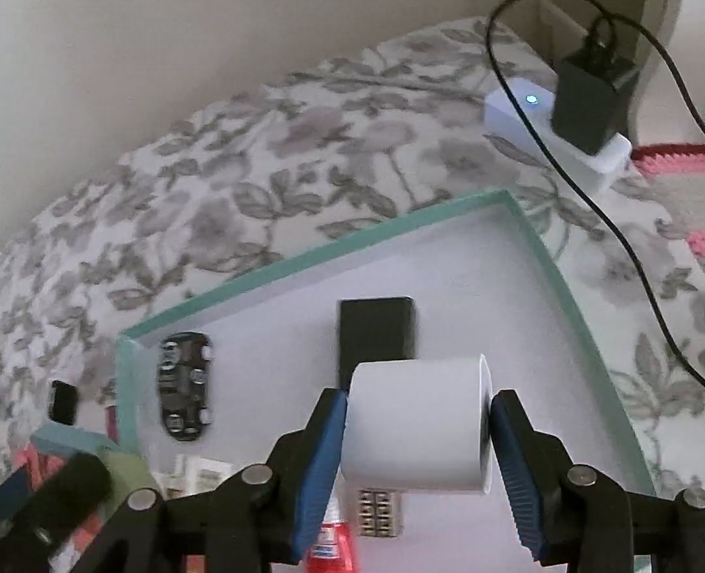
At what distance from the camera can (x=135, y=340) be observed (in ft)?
0.894

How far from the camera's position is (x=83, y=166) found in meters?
0.471

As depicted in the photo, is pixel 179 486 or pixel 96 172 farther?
pixel 96 172

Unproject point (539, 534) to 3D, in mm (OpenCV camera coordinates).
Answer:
(33, 47, 58)

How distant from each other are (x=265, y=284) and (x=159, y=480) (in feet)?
0.459

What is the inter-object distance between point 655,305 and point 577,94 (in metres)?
0.139

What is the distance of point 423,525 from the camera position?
0.599ft

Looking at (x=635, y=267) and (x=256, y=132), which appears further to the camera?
(x=256, y=132)

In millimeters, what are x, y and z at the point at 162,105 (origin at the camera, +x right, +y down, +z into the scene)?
(-255, -231, 444)

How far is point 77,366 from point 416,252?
12.67 inches

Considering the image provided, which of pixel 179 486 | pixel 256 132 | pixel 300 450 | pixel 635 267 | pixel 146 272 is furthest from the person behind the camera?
pixel 256 132

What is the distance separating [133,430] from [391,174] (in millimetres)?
267

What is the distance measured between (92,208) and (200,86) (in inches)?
7.89

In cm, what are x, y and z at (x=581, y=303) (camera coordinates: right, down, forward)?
(13.7, 1.0, 21.4)

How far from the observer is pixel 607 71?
0.174 meters

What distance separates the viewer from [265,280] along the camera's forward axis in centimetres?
25.7

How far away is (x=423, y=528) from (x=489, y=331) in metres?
0.118

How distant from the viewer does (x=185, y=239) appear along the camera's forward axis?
325mm

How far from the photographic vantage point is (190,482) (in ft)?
0.621

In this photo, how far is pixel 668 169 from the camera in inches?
9.62

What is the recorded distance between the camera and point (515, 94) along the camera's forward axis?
269 millimetres

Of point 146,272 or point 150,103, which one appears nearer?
point 146,272

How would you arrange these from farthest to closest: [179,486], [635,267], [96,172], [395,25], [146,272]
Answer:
[96,172] > [395,25] > [146,272] > [635,267] > [179,486]
